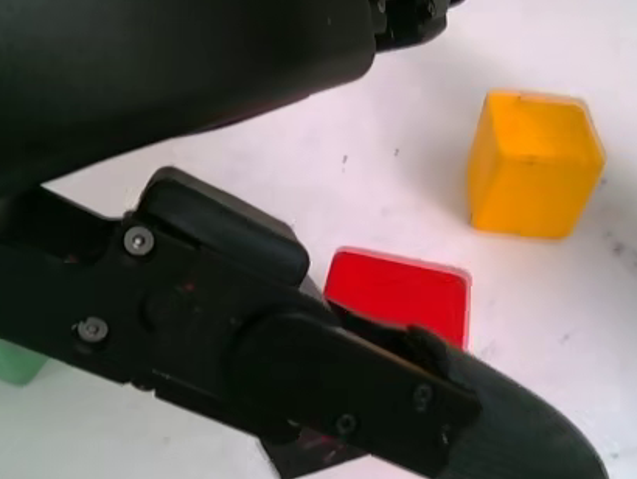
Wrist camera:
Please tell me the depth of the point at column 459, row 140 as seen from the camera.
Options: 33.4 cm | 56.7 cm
33.4 cm
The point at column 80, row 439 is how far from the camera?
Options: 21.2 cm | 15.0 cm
21.2 cm
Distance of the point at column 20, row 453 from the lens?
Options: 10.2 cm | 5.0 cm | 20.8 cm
20.8 cm
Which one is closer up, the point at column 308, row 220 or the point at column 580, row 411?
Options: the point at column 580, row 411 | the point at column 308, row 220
the point at column 580, row 411
